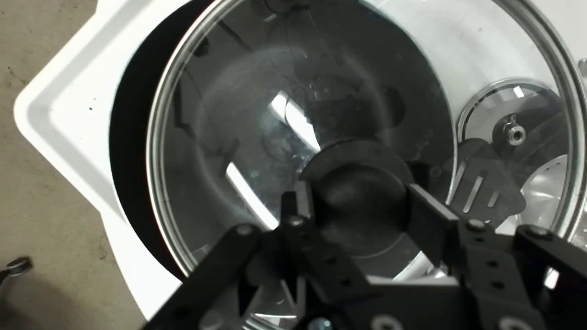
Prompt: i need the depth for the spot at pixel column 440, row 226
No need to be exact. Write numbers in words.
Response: one hundred thirty-one millimetres

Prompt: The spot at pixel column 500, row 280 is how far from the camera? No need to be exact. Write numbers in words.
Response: eighty-nine millimetres

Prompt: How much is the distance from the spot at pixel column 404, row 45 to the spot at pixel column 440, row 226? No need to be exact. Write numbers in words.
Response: one hundred fifteen millimetres

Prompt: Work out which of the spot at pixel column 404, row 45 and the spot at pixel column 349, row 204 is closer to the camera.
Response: the spot at pixel column 349, row 204

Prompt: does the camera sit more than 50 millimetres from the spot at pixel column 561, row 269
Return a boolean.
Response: true

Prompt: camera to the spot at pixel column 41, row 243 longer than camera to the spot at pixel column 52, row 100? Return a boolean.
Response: true

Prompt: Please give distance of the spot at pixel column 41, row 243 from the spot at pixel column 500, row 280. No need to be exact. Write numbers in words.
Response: one thousand seven hundred fifty millimetres

